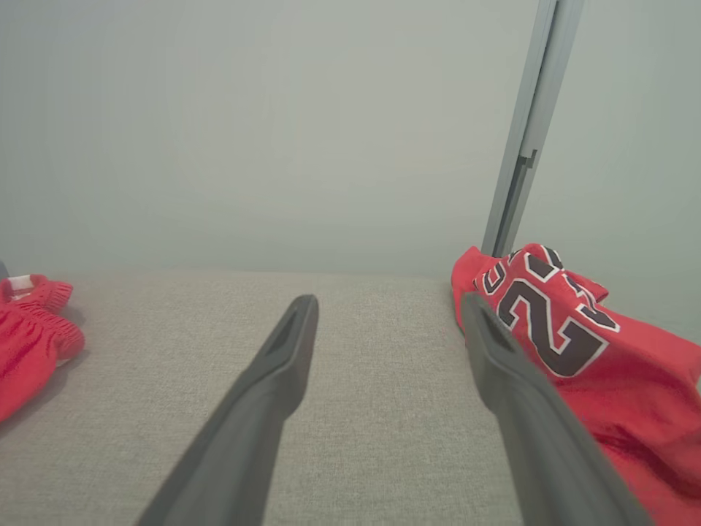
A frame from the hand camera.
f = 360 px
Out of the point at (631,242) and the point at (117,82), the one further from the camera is the point at (631,242).
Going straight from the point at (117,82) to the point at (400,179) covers 472 millimetres.
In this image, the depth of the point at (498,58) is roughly 552 millimetres.
